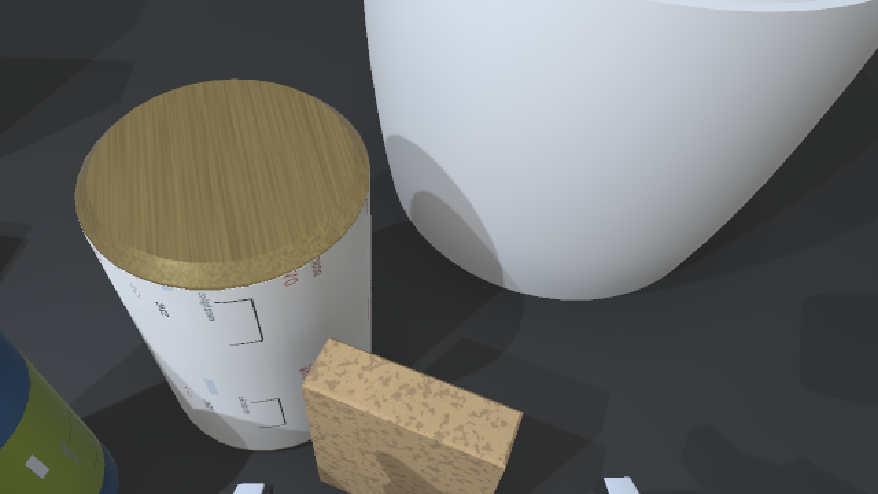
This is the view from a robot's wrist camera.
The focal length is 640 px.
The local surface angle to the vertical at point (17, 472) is 0 deg.
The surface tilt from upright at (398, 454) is 0 deg.
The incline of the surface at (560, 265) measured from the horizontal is 81 deg.
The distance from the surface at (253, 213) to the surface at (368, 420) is 6.0cm.
